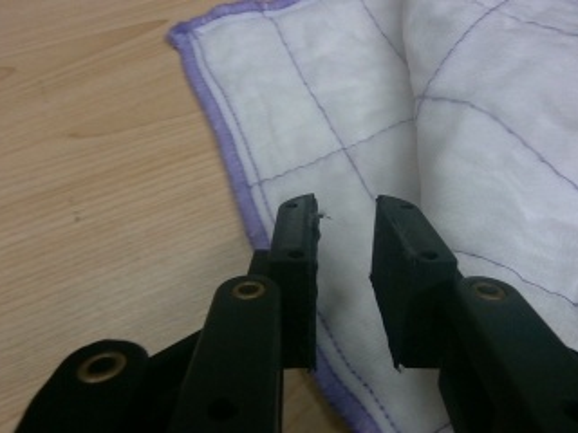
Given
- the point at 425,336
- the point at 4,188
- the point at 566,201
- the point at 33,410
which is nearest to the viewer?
the point at 33,410

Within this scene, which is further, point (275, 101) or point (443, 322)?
point (275, 101)

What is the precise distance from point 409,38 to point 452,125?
0.221 ft

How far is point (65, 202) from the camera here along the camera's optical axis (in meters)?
0.15

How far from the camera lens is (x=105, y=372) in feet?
0.20

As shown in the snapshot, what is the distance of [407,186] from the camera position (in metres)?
0.14

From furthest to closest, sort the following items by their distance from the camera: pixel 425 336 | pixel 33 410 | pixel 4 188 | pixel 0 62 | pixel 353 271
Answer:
pixel 0 62 → pixel 4 188 → pixel 353 271 → pixel 425 336 → pixel 33 410

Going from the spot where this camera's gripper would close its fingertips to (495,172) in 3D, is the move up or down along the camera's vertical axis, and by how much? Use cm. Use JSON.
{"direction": "up", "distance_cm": 2.0}

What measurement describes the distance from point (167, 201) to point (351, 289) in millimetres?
75

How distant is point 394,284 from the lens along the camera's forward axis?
80mm

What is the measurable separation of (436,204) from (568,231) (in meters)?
0.04

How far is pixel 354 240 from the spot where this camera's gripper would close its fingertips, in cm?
2.5

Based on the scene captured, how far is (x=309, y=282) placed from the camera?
0.258 ft

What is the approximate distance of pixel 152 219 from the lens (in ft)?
0.47

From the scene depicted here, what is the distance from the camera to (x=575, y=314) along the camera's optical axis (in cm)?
8.9

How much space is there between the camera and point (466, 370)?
0.06 meters

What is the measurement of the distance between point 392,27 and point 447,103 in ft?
0.25

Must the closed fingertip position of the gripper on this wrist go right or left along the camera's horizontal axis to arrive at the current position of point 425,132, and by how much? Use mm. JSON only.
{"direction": "right", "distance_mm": 31}

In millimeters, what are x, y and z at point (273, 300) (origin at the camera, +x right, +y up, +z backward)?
(-3, -15, -70)

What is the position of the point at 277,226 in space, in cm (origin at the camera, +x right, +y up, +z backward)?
(-0.3, -0.2, -9.2)

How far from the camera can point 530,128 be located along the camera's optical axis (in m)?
0.12

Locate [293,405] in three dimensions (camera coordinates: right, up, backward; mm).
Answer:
(1, -55, -114)

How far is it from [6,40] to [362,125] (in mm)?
174

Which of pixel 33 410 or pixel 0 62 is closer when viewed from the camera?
pixel 33 410

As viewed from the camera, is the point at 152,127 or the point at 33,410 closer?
the point at 33,410

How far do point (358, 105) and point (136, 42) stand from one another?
11.0 centimetres

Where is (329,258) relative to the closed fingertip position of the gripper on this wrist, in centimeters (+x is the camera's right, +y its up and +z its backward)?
(-0.1, -0.7, -2.1)
